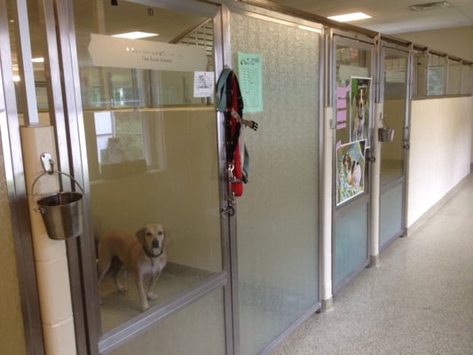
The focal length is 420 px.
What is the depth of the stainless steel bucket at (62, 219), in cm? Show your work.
Edge pixels: (59, 191), (59, 240)
Actual span ≈ 13.3 cm
Span in the image = 240 − 191 = 49 px
Distance = focal length × actual span ÷ span in the image = 420 × 13.3 ÷ 49 = 114.0 cm
